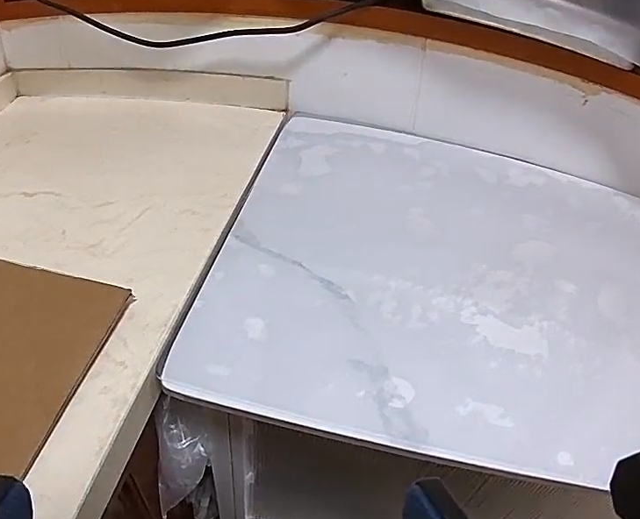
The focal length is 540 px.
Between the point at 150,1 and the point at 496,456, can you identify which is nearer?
the point at 496,456

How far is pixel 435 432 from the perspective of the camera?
393mm

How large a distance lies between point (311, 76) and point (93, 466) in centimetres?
49.5

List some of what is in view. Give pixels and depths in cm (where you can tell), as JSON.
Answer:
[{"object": "beige counter", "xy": [76, 192]}, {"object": "white marble table", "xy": [498, 297], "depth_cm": 50.7}]

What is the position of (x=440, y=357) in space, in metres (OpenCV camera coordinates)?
(0.104, 0.080, 0.449)

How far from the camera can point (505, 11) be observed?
49.5 cm

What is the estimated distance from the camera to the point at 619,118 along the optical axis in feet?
1.86

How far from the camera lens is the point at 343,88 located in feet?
2.07

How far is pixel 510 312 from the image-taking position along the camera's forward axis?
49.6cm

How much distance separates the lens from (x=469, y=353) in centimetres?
45.5

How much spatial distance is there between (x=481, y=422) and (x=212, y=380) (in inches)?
8.57

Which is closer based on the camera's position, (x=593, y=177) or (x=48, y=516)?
(x=48, y=516)

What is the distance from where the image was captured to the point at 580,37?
487mm

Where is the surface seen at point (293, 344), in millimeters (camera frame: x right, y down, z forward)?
(-22, 71, 445)

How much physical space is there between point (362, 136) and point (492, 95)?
0.17 m

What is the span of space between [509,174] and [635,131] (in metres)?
0.18

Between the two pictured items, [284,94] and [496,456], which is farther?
[284,94]

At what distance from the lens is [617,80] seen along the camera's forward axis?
1.704ft
